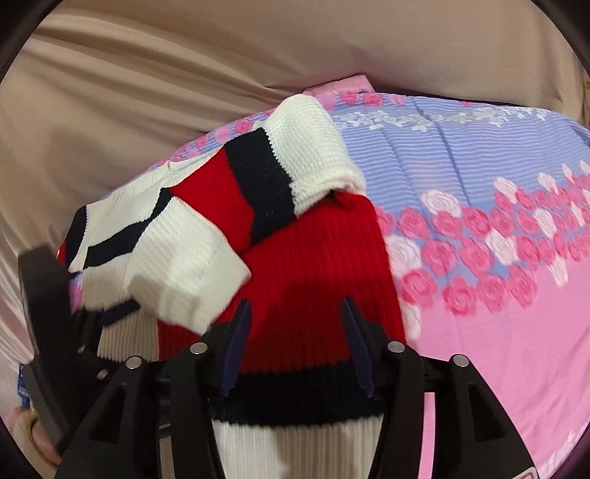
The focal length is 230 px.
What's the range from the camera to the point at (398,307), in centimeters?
15.1cm
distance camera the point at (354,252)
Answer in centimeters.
18.0cm
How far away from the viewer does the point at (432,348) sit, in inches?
5.3in
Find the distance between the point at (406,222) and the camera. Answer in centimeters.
19.5cm
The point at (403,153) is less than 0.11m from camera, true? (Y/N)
N
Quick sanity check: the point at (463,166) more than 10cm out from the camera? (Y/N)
Y
